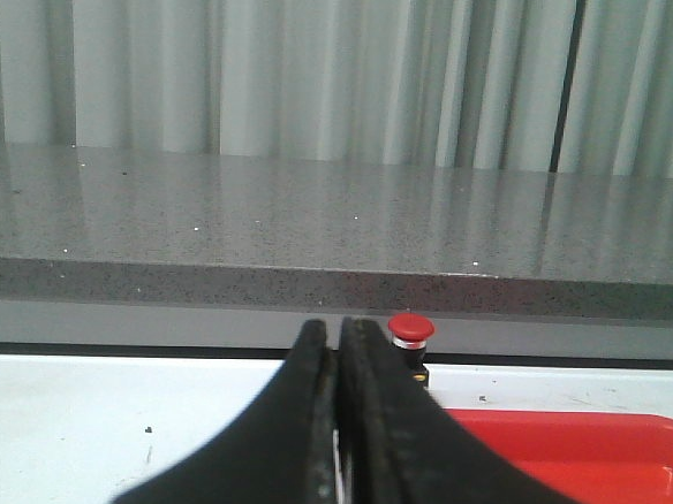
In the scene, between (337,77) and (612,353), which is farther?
(337,77)

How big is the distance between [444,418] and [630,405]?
50.8cm

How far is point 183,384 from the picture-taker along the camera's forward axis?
1.647ft

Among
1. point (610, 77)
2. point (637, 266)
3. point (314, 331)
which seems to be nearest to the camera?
point (314, 331)

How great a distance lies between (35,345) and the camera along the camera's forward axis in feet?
1.785

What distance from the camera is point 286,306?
1.759ft

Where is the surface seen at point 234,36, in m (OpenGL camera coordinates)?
(-0.175, 0.371, -0.964)

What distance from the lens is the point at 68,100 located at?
1.041 metres

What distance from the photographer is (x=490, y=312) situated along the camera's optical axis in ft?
1.781

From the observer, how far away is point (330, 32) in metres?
0.947

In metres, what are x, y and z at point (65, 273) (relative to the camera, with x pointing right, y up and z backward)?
(-0.243, -0.019, -0.515)

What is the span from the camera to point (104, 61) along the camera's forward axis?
0.983m

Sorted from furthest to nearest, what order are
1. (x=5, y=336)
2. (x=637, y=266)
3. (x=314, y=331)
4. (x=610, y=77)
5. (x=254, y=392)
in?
(x=610, y=77), (x=637, y=266), (x=5, y=336), (x=254, y=392), (x=314, y=331)

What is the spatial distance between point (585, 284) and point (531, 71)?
1.932 feet

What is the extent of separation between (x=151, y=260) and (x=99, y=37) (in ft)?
2.071

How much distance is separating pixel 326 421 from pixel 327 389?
0.013 meters

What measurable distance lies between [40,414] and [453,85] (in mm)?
783

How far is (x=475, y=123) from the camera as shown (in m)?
1.019

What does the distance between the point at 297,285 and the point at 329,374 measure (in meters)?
0.423

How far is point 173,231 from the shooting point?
23.86 inches

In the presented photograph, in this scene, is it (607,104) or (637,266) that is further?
(607,104)

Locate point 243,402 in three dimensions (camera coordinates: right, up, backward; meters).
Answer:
(-0.078, -0.126, -0.482)
